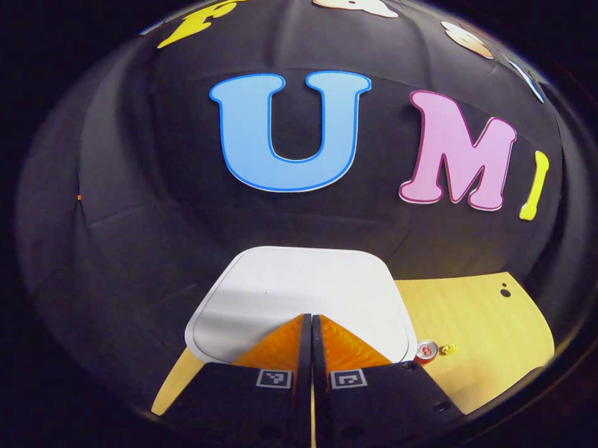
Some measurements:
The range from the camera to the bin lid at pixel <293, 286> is 21.4 centimetres.
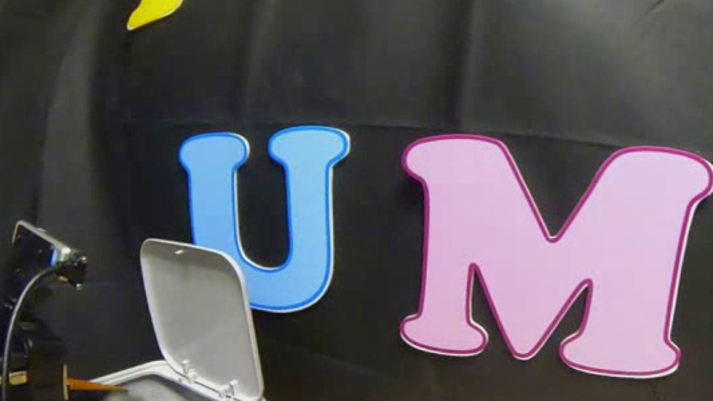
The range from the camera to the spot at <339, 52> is 56.2 centimetres.
